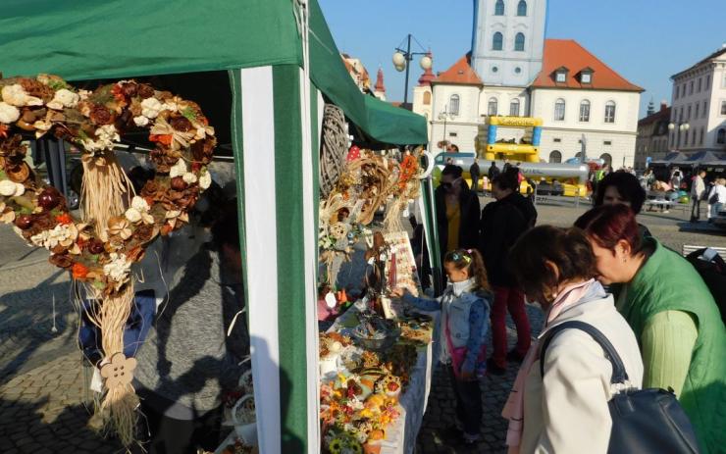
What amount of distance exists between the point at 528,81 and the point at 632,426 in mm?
48254

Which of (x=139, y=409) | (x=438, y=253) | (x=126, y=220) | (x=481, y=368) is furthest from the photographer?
(x=438, y=253)

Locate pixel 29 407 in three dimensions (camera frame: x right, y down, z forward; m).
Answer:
(-2.47, 1.34, 3.68)

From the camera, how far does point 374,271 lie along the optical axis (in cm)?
425

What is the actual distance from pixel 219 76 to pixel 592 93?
47.3 meters

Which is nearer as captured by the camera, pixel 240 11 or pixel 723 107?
pixel 240 11

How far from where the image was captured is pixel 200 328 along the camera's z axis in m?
2.18

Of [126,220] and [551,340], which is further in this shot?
[126,220]

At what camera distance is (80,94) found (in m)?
1.60

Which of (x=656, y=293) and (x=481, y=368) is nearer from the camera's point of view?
(x=656, y=293)

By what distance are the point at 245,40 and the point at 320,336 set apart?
6.70 ft

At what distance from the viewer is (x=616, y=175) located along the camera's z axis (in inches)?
122

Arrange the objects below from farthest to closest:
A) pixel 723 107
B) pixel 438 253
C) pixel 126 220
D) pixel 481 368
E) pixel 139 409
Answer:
pixel 723 107 → pixel 438 253 → pixel 481 368 → pixel 139 409 → pixel 126 220

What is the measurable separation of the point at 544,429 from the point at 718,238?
45.4 feet

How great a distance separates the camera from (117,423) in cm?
185

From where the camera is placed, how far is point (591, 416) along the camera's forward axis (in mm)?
1281

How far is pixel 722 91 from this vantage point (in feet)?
166

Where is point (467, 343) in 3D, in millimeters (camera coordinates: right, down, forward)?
(643, 719, 3051)

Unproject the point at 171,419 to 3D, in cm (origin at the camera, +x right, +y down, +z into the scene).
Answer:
(-84, 85, 218)

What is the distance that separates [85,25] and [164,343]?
1293 mm

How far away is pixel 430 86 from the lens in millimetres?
45375

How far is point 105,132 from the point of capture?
1593mm

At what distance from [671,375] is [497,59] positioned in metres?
47.6
